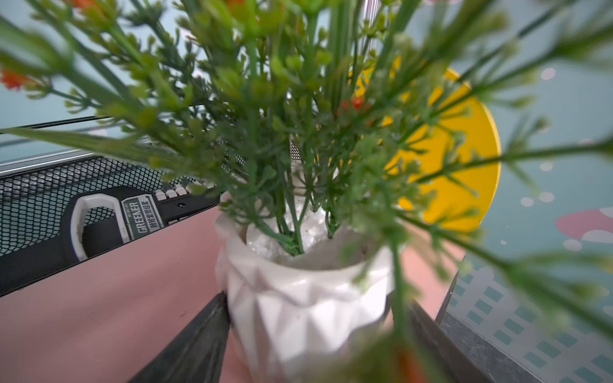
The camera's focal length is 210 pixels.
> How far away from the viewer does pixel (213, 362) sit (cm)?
8.1 centimeters
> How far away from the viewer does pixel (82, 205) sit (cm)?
23.9 centimeters
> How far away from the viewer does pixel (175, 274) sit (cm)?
15.4 centimeters
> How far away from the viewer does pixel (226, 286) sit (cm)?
8.3 centimeters
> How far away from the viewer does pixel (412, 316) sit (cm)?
7.8 centimeters
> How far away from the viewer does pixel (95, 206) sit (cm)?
25.5 centimeters
